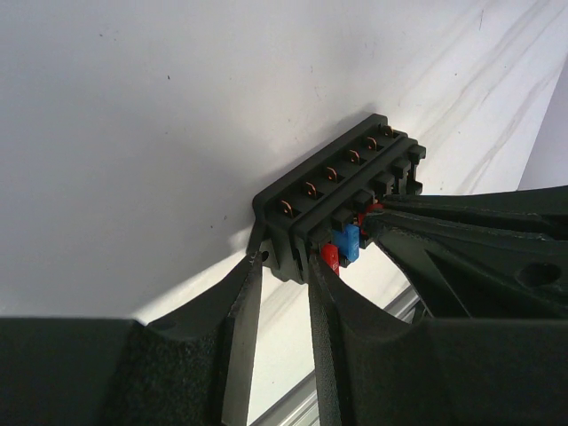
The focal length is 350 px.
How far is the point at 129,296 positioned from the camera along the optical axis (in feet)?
0.38

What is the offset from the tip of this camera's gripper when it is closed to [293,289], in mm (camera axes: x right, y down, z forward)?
(11, 23, 42)

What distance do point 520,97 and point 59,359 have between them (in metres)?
0.47

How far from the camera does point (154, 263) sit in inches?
4.66

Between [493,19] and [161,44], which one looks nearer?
[161,44]

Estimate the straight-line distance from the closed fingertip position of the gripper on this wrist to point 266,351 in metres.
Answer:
0.08

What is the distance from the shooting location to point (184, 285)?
0.435 ft

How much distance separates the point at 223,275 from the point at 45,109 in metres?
0.09

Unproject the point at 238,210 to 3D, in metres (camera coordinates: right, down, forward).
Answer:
(-0.019, -0.001, 0.137)

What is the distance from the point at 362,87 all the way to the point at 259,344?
14.3cm

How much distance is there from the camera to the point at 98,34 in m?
0.08

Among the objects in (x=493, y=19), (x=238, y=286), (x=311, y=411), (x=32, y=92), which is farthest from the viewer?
(x=311, y=411)

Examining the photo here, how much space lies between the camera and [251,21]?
0.357ft

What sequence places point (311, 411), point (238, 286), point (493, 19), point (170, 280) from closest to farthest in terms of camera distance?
point (238, 286) < point (170, 280) < point (493, 19) < point (311, 411)

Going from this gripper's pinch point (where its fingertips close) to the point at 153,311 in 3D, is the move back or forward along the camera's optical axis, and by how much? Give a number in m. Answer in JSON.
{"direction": "back", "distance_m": 0.022}

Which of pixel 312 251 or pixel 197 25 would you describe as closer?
pixel 197 25

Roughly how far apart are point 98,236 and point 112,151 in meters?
0.03

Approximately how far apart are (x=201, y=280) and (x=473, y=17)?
0.777 ft

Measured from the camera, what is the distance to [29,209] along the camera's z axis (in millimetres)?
86

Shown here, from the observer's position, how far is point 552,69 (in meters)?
0.43

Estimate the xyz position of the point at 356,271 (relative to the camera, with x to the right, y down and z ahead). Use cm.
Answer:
(4.9, 3.9, 24.2)

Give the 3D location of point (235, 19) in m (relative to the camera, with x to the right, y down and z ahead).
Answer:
(-0.015, -0.059, 0.105)

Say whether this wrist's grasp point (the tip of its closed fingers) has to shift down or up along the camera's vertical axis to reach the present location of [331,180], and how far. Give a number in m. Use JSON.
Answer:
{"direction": "up", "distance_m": 0.032}

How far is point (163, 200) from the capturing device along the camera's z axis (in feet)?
0.36

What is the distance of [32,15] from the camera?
7.3 cm

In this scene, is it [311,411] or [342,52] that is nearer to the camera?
[342,52]

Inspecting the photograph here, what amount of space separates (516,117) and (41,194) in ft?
1.54
